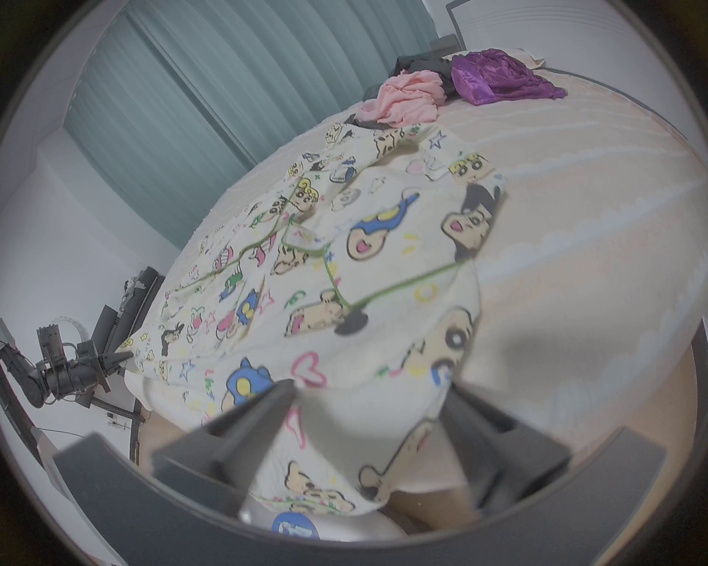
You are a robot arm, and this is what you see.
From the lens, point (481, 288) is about 8.6 cm away.
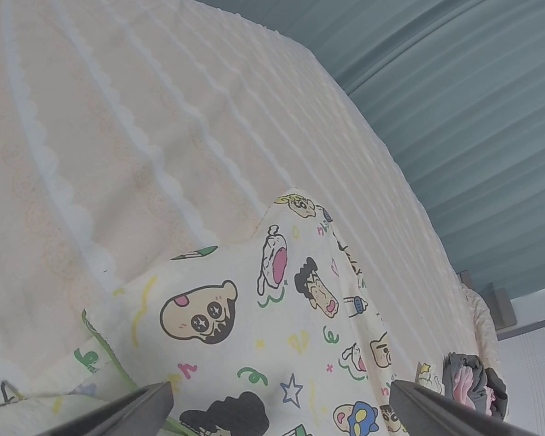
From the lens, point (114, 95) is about 19.7 cm away.
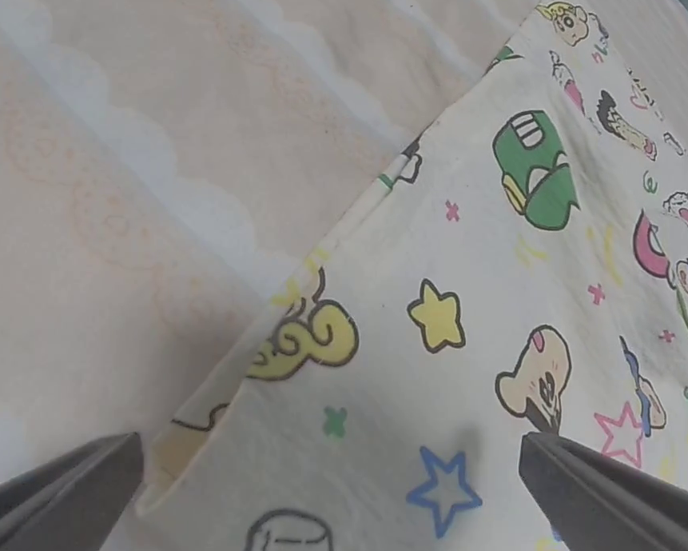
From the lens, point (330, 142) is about 13.2 cm away.
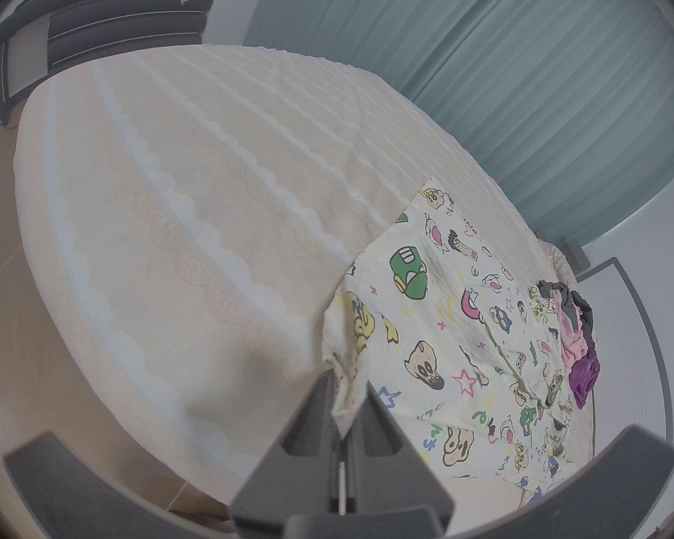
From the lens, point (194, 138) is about 15.1 cm away.
